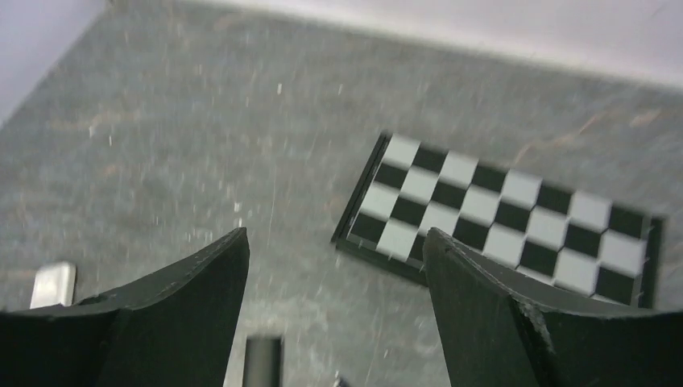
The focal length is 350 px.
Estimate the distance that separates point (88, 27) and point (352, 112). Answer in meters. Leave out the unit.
0.590
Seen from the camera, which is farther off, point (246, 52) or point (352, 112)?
point (246, 52)
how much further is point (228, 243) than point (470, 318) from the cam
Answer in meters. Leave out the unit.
0.026
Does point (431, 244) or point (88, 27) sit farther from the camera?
point (88, 27)
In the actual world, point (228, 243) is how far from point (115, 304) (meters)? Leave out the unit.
0.052
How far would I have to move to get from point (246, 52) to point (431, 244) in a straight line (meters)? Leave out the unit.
0.563
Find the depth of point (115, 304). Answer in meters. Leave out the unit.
0.071
